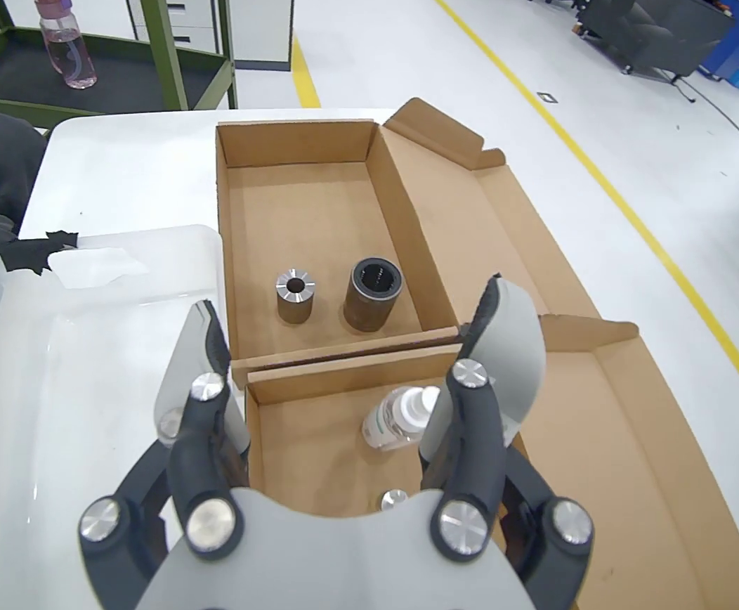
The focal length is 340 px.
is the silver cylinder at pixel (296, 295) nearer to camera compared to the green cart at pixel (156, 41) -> Yep.
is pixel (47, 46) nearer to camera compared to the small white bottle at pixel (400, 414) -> Nope.
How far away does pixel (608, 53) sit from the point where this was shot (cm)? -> 283.8 cm.
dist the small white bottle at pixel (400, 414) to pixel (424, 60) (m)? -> 2.409 m.
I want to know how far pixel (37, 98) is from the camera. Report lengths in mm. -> 692 mm.
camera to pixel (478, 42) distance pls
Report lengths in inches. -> 91.4 in.
